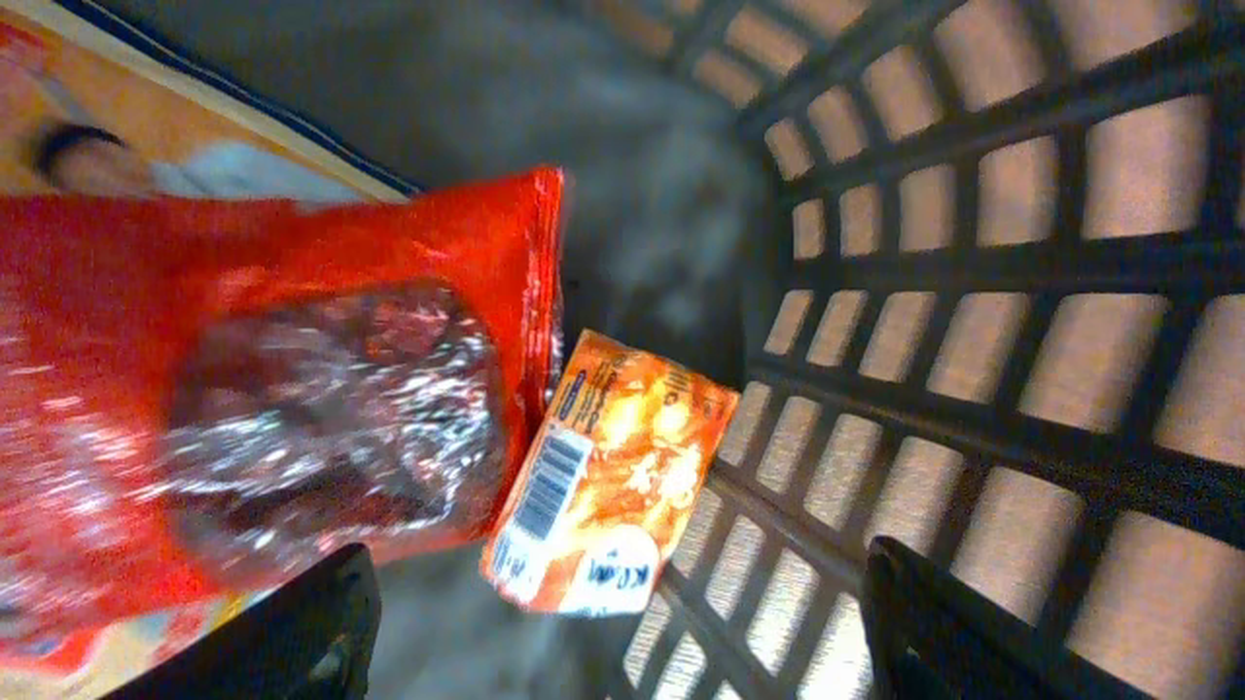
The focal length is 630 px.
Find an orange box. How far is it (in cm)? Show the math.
Position in the image: (625, 446)
Edge pixels: (552, 610), (664, 360)
Size in pixels = √((664 − 552)² + (610 − 360)²) = 274 px
Actual size ≈ 7.4 cm
Distance from the camera = focal length × actual size / size in pixels = 630 × 7.4 / 274 = 17.0 cm
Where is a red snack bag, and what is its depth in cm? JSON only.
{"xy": [279, 362], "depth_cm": 14.1}
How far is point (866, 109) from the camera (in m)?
0.153
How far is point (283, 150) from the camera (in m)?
0.167
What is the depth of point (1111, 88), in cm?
10.4
